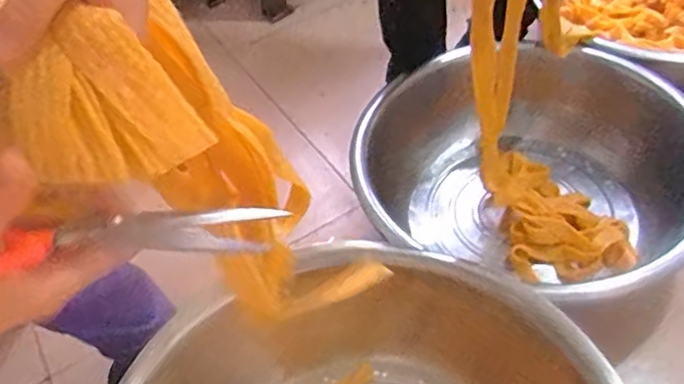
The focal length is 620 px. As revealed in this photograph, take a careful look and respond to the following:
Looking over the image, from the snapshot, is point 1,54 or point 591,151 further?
point 591,151

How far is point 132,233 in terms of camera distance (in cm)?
30.4

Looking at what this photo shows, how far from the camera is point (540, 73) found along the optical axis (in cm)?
114.1

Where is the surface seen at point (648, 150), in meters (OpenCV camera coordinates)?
(0.516, -0.069, 1.049)

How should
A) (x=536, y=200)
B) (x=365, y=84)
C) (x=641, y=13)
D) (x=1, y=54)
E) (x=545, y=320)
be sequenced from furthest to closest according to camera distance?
(x=365, y=84)
(x=641, y=13)
(x=536, y=200)
(x=545, y=320)
(x=1, y=54)

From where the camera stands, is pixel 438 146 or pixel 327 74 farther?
pixel 327 74

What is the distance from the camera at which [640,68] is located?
103.6cm

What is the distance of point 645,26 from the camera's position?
1209 mm

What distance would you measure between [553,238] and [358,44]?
701mm

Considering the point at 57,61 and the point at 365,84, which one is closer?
the point at 57,61

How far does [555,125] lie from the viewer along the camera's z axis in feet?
3.730

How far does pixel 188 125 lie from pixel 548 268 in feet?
2.629

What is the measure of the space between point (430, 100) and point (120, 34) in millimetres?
891

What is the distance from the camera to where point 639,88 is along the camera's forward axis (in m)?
1.043

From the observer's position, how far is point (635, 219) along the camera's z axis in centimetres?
102.4

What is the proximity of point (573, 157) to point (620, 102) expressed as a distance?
0.121m

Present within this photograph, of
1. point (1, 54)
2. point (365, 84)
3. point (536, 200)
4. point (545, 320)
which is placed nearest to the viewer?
point (1, 54)

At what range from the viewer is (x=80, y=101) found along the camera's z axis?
293 millimetres

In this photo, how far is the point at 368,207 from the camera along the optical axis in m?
0.915

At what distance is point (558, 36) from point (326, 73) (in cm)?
61.2

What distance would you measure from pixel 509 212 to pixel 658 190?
0.250 meters

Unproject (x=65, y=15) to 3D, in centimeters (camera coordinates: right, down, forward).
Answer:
(-13.0, -8.3, 29.5)

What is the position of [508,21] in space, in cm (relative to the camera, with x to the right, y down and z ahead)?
(23.8, -24.4, 89.4)
